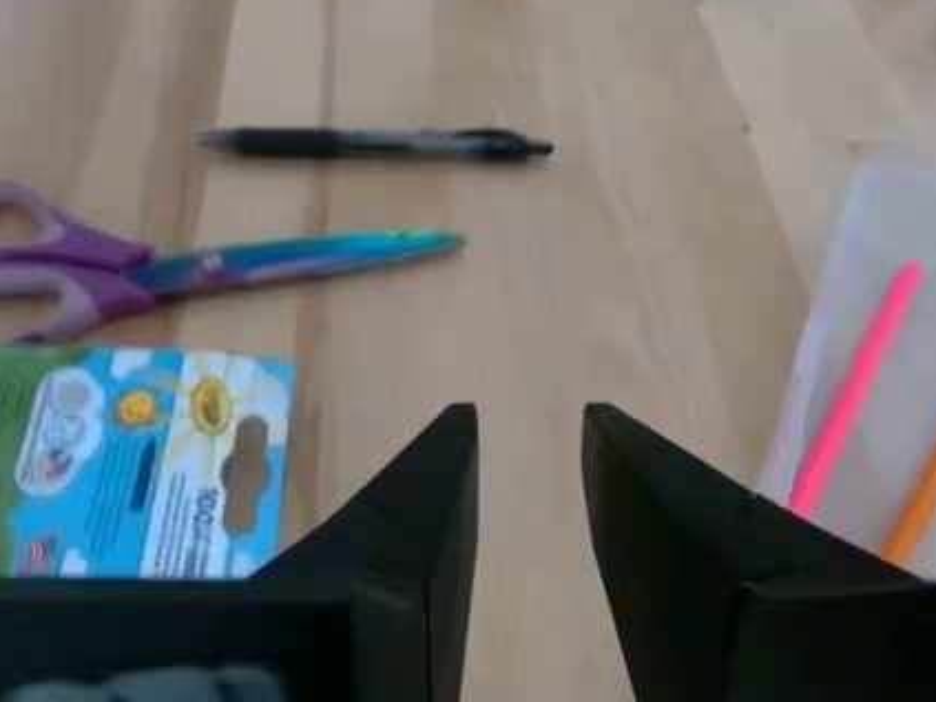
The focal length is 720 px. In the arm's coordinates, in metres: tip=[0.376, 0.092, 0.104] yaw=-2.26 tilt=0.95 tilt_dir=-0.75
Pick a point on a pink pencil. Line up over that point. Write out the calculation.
Pink pencil: at (848, 393)
Spot straight below the gripper: (462, 597)
Gap right in the picture ≈ 0.138 m
Gap up in the picture ≈ 0.072 m
Picture right, in the arm's axes = (cos(yaw), sin(yaw)) = (cos(-2.26), sin(-2.26)) = (-0.636, -0.772)
Picture up, in the arm's axes = (-sin(yaw), cos(yaw)) = (0.772, -0.636)
Move = gap right · picture right + gap up · picture up = 0.138 · (-0.636, -0.772) + 0.072 · (0.772, -0.636) = (-0.032, -0.152) m
Goal = tip + move = (0.376, 0.092) + (-0.032, -0.152) = (0.344, -0.060) m
Distance to move = √((-0.032)² + (-0.152)²) = 0.155 m
Lined up already (within 0.02 m)? 0.155 ≥ 0.02, so no
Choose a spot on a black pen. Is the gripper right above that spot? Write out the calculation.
Black pen: at (375, 145)
Spot straight below the gripper: (462, 597)
Gap right in the picture ≈ -0.036 m
Gap up in the picture ≈ 0.171 m
Picture right, in the arm's axes = (cos(yaw), sin(yaw)) = (cos(-2.26), sin(-2.26)) = (-0.636, -0.772)
Picture up, in the arm's axes = (-sin(yaw), cos(yaw)) = (0.772, -0.636)
Move = gap right · picture right + gap up · picture up = -0.036 · (-0.636, -0.772) + 0.171 · (0.772, -0.636) = (0.155, -0.081) m
Goal = tip + move = (0.376, 0.092) + (0.155, -0.081) = (0.531, 0.011) m
Distance to move = √(0.155² + (-0.081)²) = 0.175 m
Lined up (within 0.02 m)? 0.175 ≥ 0.02, so no
